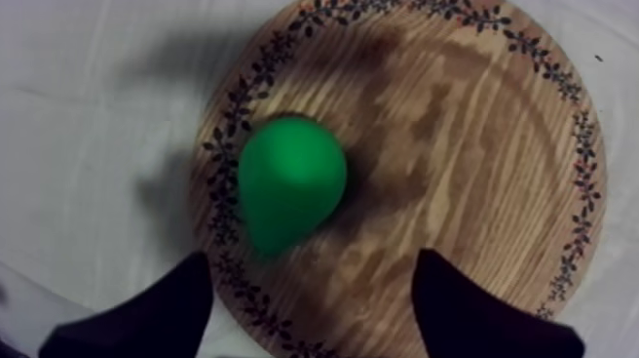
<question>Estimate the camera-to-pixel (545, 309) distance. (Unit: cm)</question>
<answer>About 24.8 cm</answer>
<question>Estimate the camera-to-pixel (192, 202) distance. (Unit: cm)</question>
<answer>About 24.2 cm</answer>
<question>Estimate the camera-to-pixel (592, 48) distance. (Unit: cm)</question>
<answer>About 23.6 cm</answer>
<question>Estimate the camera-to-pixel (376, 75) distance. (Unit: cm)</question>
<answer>About 24.0 cm</answer>
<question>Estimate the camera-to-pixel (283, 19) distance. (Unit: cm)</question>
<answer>About 23.1 cm</answer>
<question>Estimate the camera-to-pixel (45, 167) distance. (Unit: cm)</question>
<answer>About 24.8 cm</answer>
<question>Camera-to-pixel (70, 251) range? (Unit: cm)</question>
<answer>About 25.6 cm</answer>
